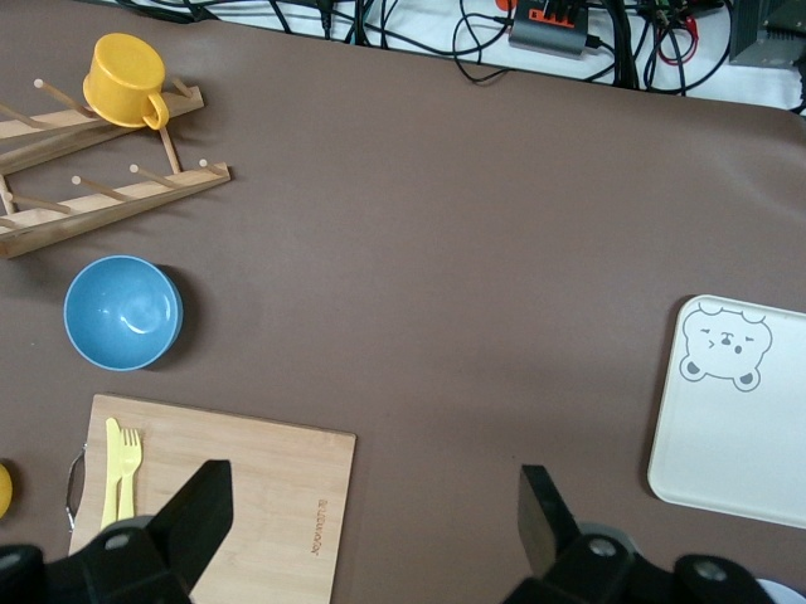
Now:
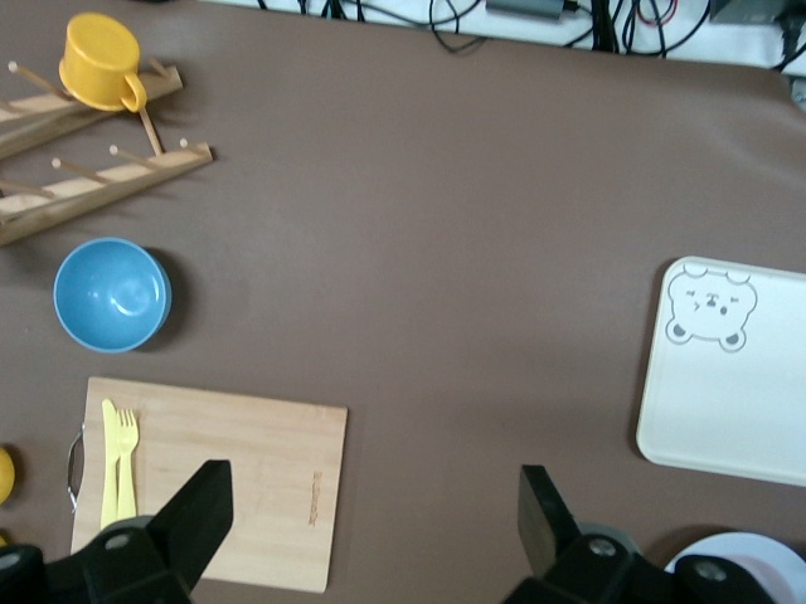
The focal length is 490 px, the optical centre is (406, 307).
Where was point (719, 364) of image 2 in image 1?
[733, 403]
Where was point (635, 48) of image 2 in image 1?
[655, 85]
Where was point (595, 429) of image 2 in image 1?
[606, 465]
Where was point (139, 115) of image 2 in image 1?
[159, 132]
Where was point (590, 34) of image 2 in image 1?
[611, 70]
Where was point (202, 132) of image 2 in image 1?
[220, 152]
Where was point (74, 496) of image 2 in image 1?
[72, 516]
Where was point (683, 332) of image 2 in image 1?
[697, 370]
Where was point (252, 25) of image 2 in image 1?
[276, 48]
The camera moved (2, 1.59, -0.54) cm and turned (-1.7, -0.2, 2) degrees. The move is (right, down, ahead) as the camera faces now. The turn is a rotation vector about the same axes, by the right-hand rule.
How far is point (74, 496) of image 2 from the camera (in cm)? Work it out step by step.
Same point in image 1: (72, 516)
Lens distortion: small
Corrected for the turn = (72, 516) rotated by (1.7, 0.2, -2) degrees = (86, 510)
Parallax in y = 510 - 496 = 14 px
Pixels from centre = 510 - 307 = 203 px
Depth = (focal length × move down - pixels from centre × move ahead) / parallax = (490 × 1.59 - 203 × (-0.54)) / 14 = (779.1 - (-109.62)) / 14 = 888.72 / 14 = 63.5 cm
